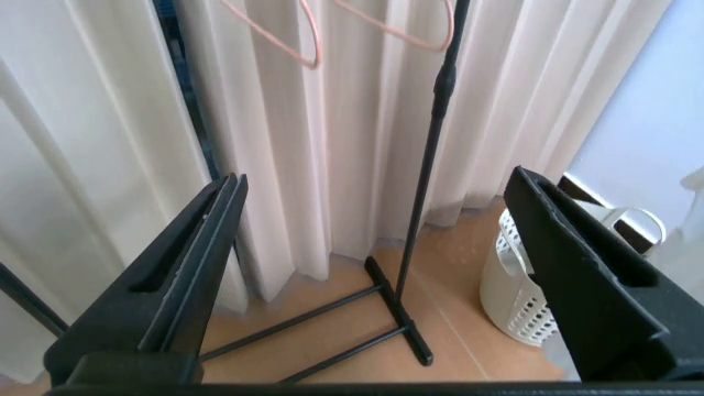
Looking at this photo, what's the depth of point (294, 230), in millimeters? 1072mm
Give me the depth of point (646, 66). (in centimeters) 117.8cm
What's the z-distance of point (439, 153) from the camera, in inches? 44.6in
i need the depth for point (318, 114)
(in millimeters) 842mm
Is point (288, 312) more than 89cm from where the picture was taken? yes
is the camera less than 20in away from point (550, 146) no
